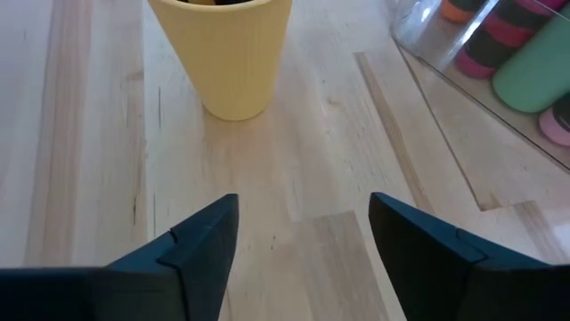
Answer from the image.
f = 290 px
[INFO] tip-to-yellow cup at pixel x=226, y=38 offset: Left 3.8 cm, then up 6.1 cm, then forward 5.1 cm.
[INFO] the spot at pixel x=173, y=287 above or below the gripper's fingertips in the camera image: Below.
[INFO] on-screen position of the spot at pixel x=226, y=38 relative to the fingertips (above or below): Above.
